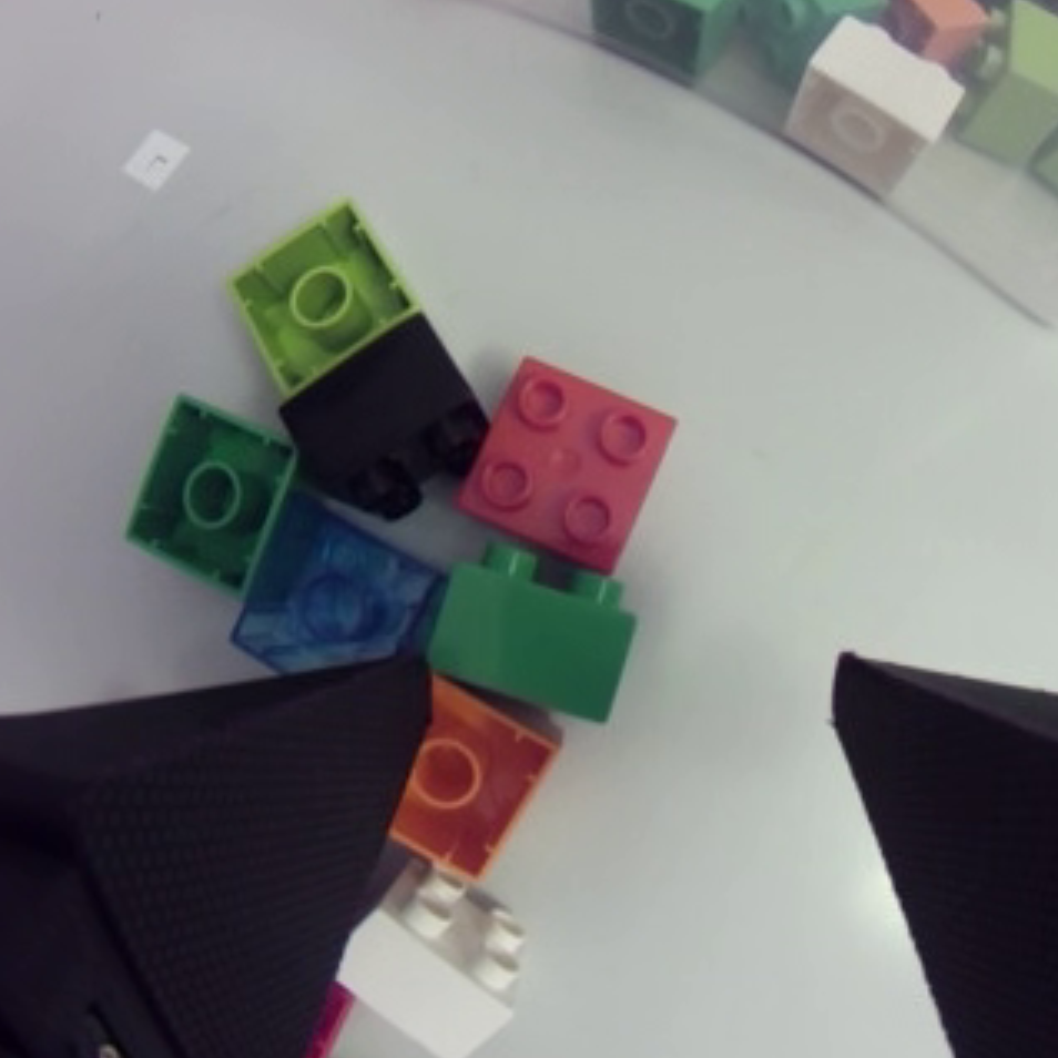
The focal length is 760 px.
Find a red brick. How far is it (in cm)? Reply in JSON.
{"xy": [573, 460], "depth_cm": 13.6}
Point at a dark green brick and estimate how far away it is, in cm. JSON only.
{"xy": [533, 637], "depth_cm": 12.0}
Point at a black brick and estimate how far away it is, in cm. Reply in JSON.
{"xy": [380, 417], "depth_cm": 12.3}
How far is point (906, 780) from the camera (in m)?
0.090
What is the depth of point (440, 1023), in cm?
10.7
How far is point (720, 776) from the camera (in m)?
0.148
